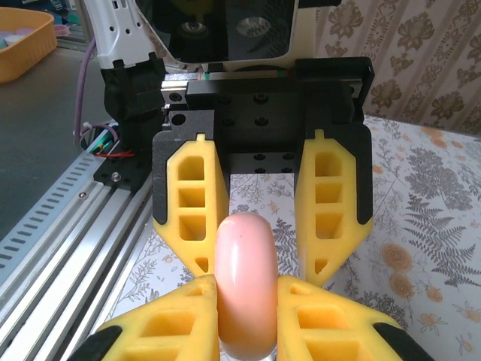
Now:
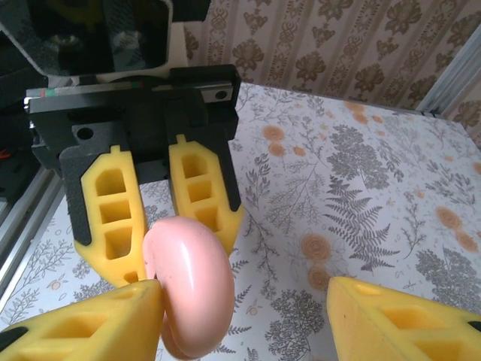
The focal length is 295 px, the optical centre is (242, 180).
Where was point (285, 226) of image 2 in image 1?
hidden
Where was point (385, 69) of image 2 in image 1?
[465, 97]
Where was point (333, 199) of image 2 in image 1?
[412, 215]
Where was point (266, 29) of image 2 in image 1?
hidden
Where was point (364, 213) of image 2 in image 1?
[445, 231]
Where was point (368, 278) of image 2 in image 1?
[453, 293]
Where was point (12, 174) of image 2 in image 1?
[135, 169]
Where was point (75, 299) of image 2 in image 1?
[184, 272]
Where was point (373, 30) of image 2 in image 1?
[454, 59]
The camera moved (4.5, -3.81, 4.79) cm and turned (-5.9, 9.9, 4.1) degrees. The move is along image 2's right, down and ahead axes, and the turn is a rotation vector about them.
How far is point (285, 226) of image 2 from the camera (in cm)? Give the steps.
Match in image 1: hidden, so can't triangulate
Depth ≈ 38.9 cm
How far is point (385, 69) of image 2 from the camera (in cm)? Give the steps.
Match in image 1: (465, 97)
Lens distortion: small
With the camera's turn undone = (465, 97) rotated by (5.9, -9.9, -4.1) degrees = (393, 61)
Parallax in x = 393 - 385 = 8 px, too small to triangulate
Depth ≈ 65.5 cm
